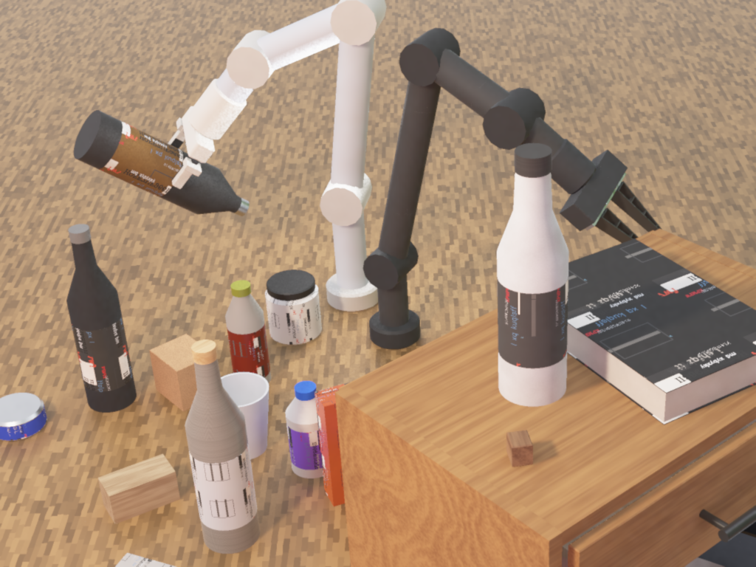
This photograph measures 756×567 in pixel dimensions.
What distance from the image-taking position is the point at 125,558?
159.3cm

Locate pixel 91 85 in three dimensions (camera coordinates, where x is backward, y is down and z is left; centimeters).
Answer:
(-320.4, -49.3, 71.4)

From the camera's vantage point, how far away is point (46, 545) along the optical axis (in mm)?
1726

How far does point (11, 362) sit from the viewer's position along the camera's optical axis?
212.5cm

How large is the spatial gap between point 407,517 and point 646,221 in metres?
0.802

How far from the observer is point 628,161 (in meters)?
2.648

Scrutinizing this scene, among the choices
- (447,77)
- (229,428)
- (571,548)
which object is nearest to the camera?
(571,548)

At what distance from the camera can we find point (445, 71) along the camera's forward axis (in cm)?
179.1

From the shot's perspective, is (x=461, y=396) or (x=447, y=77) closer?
(x=461, y=396)

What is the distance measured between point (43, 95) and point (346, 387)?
2.219m

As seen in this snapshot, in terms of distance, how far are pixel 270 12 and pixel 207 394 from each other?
2220mm

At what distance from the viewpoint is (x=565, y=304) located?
109.0 cm

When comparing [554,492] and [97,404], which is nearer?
[554,492]

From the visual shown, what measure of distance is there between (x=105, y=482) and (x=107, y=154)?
58.1cm

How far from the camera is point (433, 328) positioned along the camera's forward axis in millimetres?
2140

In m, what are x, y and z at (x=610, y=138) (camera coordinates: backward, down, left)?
(-2.750, -0.310, -0.498)

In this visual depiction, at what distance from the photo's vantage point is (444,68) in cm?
179.2
